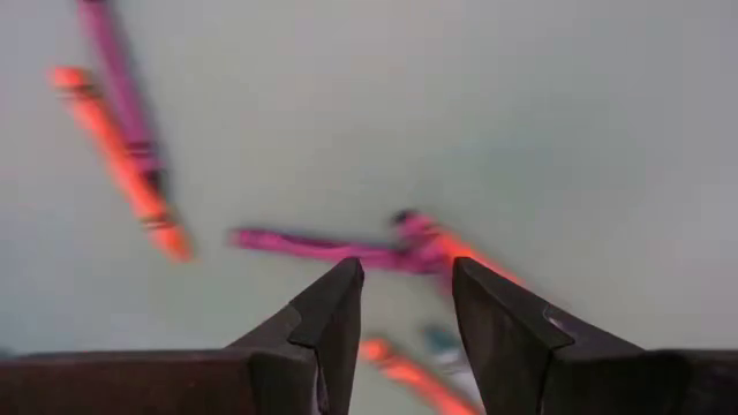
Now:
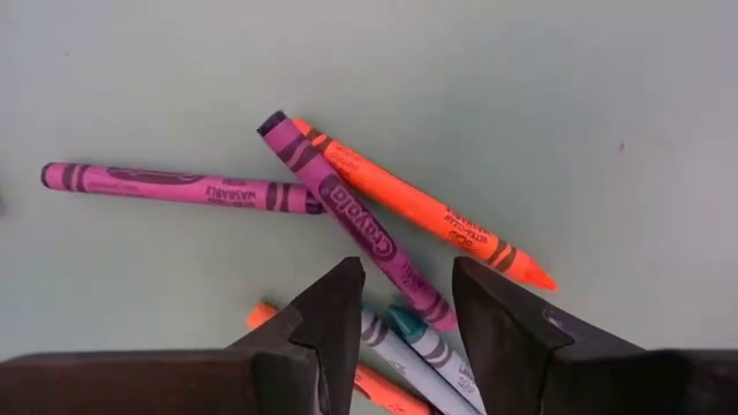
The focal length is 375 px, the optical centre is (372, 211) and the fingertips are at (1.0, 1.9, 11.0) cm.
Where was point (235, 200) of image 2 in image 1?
[369, 261]
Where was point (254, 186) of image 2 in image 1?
[383, 252]
